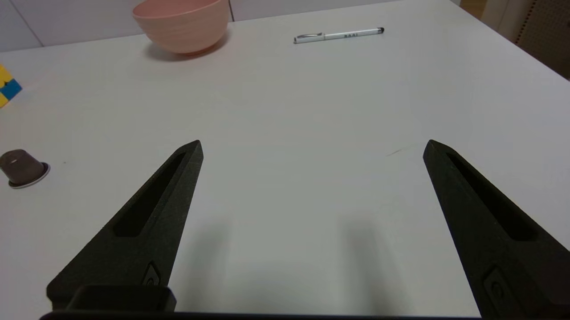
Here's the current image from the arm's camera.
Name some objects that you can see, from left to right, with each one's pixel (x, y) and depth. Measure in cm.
1. brown coffee capsule: [22, 170]; 28.2 cm
2. pink bowl: [183, 26]; 42.0 cm
3. silver pen: [310, 38]; 47.1 cm

